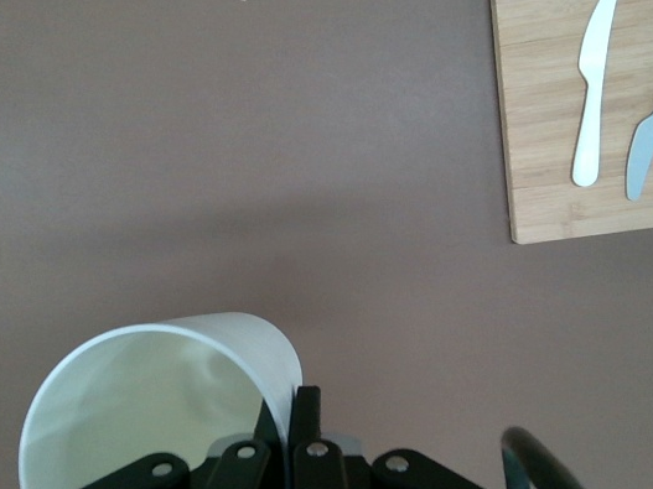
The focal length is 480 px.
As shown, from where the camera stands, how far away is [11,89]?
0.475 meters

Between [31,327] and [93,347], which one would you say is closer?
[93,347]

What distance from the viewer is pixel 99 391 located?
16.4 cm

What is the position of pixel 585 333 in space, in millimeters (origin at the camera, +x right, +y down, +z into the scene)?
(266, 92, 492)

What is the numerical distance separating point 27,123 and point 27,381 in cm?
28.6

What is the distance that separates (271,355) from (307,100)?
345 millimetres

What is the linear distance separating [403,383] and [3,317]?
44.4cm

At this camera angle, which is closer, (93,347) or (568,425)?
(93,347)

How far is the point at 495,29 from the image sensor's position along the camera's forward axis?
0.436 meters

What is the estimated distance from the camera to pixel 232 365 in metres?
0.213

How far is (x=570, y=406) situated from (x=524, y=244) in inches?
7.28

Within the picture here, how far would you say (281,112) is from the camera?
0.466 meters

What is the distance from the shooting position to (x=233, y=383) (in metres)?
0.212

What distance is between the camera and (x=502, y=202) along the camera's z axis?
47.2cm

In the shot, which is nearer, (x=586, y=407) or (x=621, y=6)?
(x=621, y=6)

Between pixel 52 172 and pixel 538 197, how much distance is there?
0.487m

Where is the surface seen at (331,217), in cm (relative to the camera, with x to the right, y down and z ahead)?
(0.5, -2.8, 48.3)

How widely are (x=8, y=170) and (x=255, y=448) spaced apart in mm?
503

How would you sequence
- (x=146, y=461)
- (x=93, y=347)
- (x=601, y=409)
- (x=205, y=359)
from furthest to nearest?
(x=601, y=409), (x=205, y=359), (x=93, y=347), (x=146, y=461)

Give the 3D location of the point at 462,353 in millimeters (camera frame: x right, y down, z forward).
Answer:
(142, 114, 503)

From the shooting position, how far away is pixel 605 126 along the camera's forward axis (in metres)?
0.441

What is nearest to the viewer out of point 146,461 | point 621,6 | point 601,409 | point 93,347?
point 146,461

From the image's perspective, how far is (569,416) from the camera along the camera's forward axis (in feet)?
1.674
